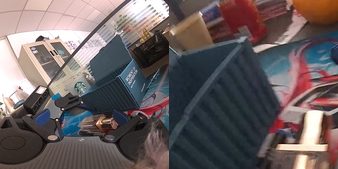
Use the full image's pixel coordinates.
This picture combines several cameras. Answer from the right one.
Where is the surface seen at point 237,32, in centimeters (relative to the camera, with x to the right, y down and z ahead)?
(-3.2, -9.5, 39.9)

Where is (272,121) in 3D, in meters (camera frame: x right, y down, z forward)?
(0.020, 0.038, 0.226)

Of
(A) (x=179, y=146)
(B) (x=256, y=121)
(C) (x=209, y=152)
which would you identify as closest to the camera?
(A) (x=179, y=146)

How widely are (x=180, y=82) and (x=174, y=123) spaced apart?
0.155 feet

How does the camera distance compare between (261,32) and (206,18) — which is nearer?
(261,32)

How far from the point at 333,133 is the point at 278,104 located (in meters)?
0.068

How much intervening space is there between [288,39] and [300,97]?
0.499ft

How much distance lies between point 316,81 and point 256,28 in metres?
0.189

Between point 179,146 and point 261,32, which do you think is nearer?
point 179,146

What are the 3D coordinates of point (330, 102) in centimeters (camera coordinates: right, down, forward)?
(7.8, 1.7, 21.7)

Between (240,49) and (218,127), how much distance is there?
0.067 m

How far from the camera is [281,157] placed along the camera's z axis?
0.152 m

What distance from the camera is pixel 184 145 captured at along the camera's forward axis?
5.60 inches

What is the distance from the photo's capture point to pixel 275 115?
231 millimetres

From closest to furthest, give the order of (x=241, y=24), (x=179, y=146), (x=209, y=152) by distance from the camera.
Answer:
(x=179, y=146), (x=209, y=152), (x=241, y=24)

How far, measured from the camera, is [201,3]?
64.6 centimetres

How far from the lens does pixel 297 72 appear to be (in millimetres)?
283

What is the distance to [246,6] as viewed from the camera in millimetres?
374

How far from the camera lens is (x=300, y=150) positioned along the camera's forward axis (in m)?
0.149

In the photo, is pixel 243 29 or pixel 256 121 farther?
pixel 243 29

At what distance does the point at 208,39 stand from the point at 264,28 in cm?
12.7

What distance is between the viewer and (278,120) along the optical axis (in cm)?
23.1

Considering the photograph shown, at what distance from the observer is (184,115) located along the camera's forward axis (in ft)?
0.497
